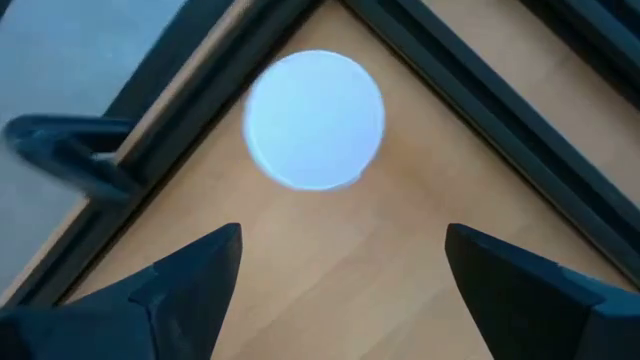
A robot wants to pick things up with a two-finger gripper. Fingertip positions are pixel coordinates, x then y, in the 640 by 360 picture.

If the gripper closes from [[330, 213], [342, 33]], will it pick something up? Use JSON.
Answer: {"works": true}

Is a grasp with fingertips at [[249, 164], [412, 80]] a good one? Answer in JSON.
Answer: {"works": true}

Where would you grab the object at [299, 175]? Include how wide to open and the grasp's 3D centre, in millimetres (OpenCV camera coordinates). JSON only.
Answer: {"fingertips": [[302, 202], [355, 44]], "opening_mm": 67, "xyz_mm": [4, -21, 130]}

